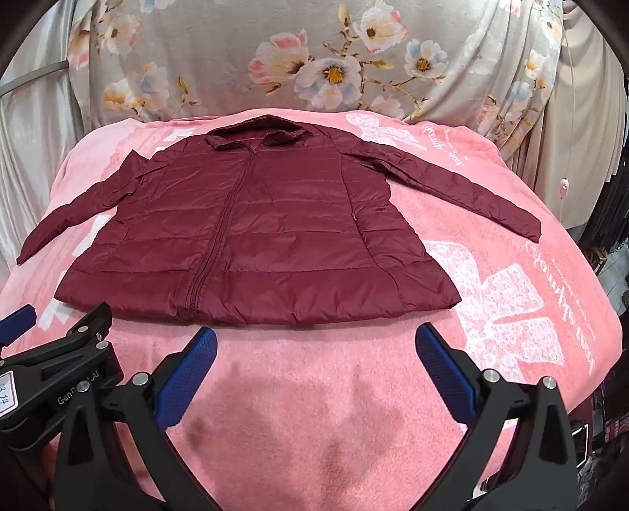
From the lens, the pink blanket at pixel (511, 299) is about 25.0 cm away.
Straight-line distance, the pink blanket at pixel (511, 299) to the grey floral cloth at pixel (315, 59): 76.5 cm.
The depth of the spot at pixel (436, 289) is 23.3 cm.
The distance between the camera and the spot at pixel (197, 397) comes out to 16.9 cm.
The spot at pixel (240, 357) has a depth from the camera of 20.2 cm.
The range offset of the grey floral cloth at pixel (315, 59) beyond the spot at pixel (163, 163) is 9.0 cm.
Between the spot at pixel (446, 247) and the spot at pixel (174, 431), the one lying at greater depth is the spot at pixel (446, 247).
